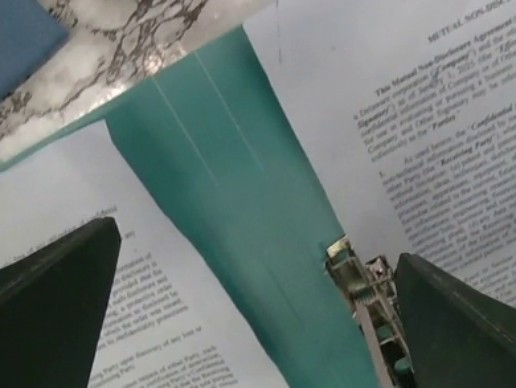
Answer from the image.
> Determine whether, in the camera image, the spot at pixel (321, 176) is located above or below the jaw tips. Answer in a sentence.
The spot at pixel (321, 176) appears above the jaw tips in the camera image.
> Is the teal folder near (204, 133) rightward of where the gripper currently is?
nope
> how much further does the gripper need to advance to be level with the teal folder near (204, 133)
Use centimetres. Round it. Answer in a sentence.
Along where the gripper points, the separation between its tips and the teal folder near (204, 133) is 8 cm.
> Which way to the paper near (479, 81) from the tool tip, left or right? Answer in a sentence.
The paper near (479, 81) is positioned to the gripper's right.
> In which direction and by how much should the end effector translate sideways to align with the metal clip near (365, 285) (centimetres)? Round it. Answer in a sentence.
The left-right offset of the metal clip near (365, 285) with respect to the end effector is 5 cm right.
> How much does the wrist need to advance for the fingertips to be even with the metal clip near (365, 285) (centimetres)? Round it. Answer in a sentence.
Moving straight along its axis, the tool tip reaches the level of the metal clip near (365, 285) after 5 cm.
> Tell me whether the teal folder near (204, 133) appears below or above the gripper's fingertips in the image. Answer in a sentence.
In the image, the teal folder near (204, 133) is above the gripper's fingertips.
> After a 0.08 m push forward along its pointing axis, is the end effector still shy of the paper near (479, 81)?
yep
